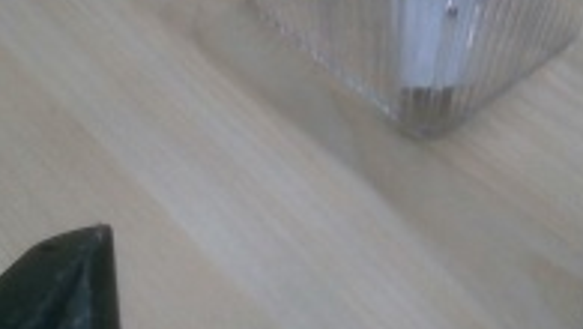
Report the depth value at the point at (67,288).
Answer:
0.079 metres
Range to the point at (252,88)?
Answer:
0.225 metres
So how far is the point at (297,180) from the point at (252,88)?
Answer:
0.042 metres
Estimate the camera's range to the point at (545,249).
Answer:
0.181 metres
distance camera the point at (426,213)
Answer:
0.190 metres
